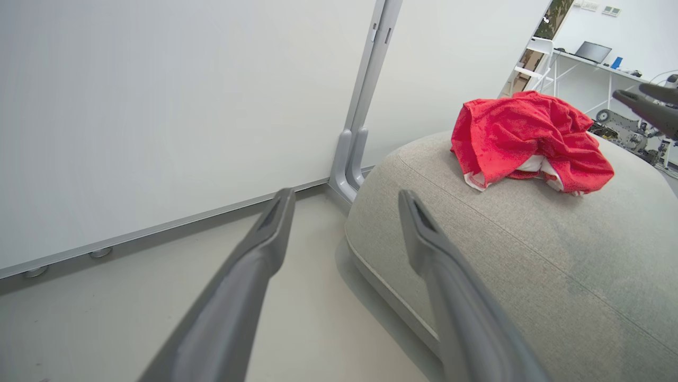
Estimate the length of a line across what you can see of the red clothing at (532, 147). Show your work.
Real span ≈ 13.7 cm
Endpoints: (531, 178), (535, 91)
Span in pixels = √((535 - 531)² + (178 - 91)²) = 87 px
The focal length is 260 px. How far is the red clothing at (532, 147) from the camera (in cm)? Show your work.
Depth = focal length · real span / span in pixels = 260 · 13.7 / 87 = 40.9 cm
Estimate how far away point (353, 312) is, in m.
0.56
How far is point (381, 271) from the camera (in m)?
0.49
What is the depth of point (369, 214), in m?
0.49
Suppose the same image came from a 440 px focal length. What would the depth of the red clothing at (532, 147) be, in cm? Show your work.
Depth = focal length · real span / span in pixels = 440 · 13.7 / 87 = 69.3 cm
